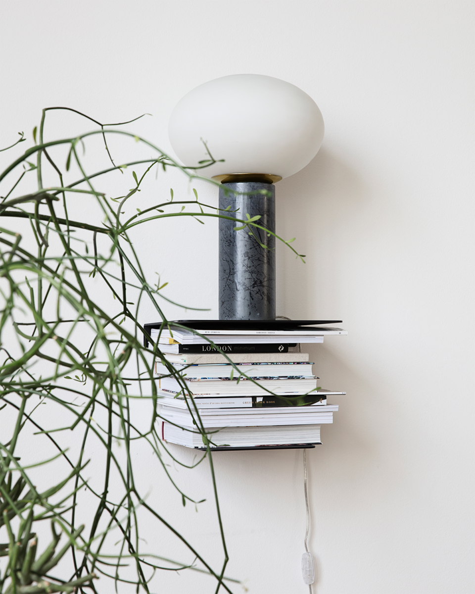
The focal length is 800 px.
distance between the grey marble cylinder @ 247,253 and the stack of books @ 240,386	0.2 meters.
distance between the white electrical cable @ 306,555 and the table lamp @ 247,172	0.6 meters.
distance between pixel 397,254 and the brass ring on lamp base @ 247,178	0.3 meters.
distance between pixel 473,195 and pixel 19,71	0.8 meters.
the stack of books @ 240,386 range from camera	1.2 meters.
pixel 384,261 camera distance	1.4 meters.
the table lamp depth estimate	1.2 meters.
